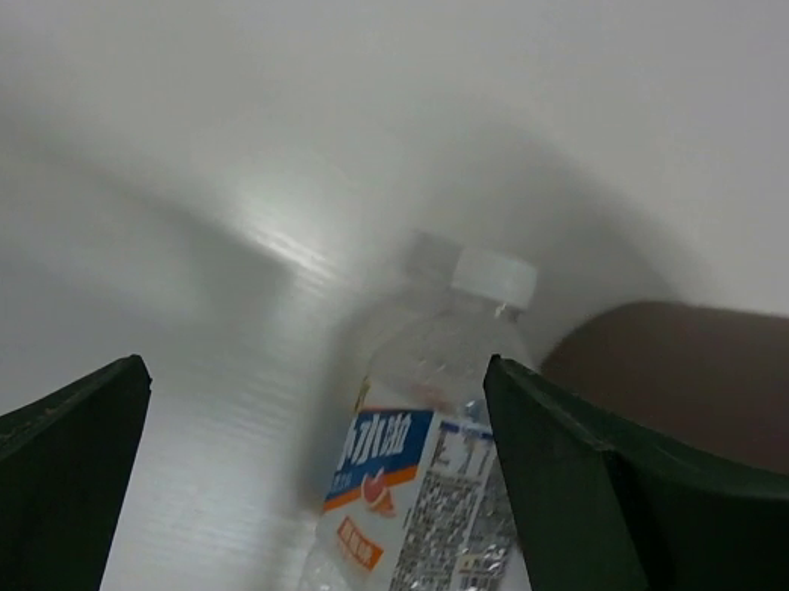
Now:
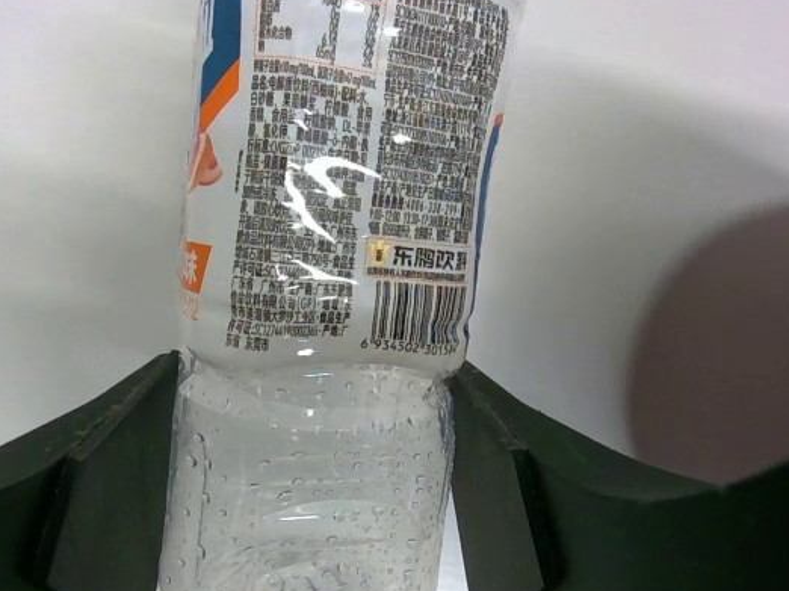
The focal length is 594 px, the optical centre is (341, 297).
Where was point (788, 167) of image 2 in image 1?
[670, 271]
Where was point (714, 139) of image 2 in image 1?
[630, 235]
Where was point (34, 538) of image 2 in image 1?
on the gripper
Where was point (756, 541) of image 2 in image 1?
on the gripper
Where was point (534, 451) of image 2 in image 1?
on the gripper
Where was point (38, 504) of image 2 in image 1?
on the gripper
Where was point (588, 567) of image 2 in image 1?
on the gripper
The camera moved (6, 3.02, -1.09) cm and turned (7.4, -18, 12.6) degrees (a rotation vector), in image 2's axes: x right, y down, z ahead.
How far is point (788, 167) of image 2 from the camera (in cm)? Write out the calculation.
Match in image 1: (670, 271)
Lens distortion: small
With the camera's turn undone = (670, 271) rotated by (-7.4, 18, -12.6) degrees = (962, 236)
Parallax in x = 962 − 788 = 174 px
Pixels from centre = 962 − 341 = 621 px
Depth = (focal length × move right − pixels from centre × move ahead) / parallax = (594 × 6 − 621 × (-1.09)) / 174 = (3564 − (-676.89)) / 174 = 4240.89 / 174 = 24.4 cm
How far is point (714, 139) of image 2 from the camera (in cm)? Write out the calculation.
Match in image 1: (630, 235)
Lens distortion: small
With the camera's turn undone = (630, 235) rotated by (-7.4, 18, -12.6) degrees = (886, 207)
Parallax in x = 886 − 714 = 172 px
Pixels from centre = 886 − 341 = 545 px
Depth = (focal length × move right − pixels from centre × move ahead) / parallax = (594 × 6 − 545 × (-1.09)) / 172 = (3564 − (-594.05)) / 172 = 4158.05 / 172 = 24.2 cm
